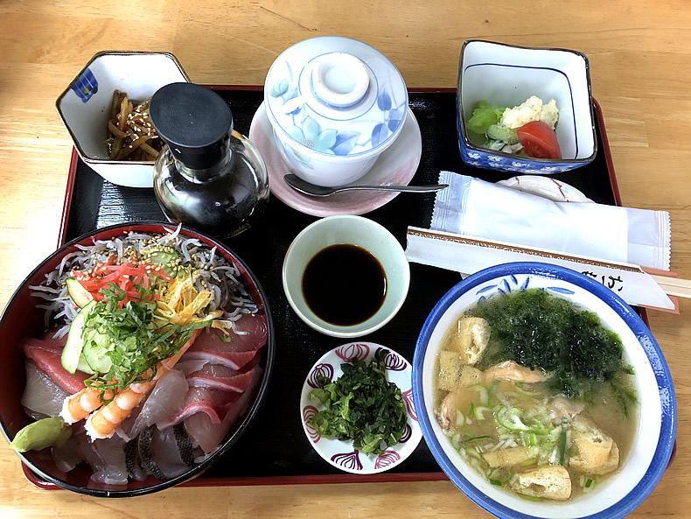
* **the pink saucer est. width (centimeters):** 11
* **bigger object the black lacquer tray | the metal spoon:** black lacquer tray
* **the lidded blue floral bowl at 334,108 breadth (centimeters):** 9
